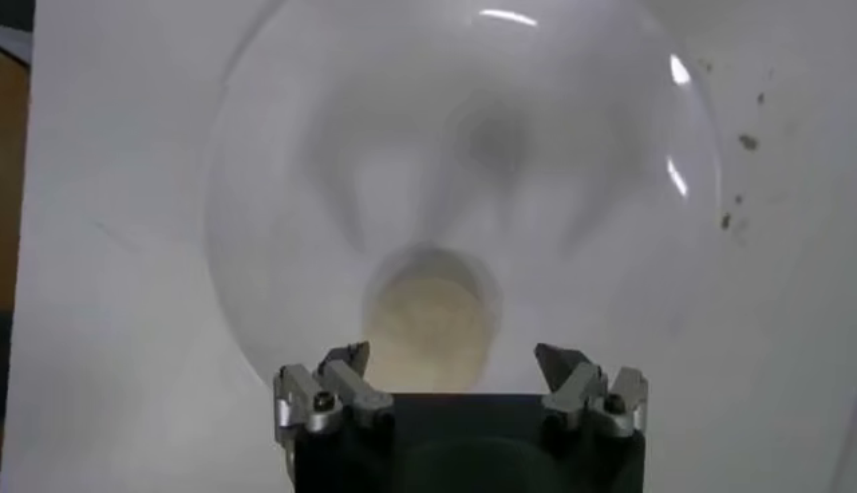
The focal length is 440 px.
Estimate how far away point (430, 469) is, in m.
0.129
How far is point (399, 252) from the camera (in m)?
0.288
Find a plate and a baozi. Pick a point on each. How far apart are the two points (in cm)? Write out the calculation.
Plate: at (308, 174), depth ≈ 27.6 cm
Baozi: at (426, 322), depth ≈ 29.5 cm
Difference across the image ≈ 12.0 cm
Depth difference = 29.5 − 27.6 = 1.9 cm
Total distance = √(difference across the image² + depth difference²) = √(12.0² + 1.9²) = 12.1 cm
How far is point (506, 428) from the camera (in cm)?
14.8
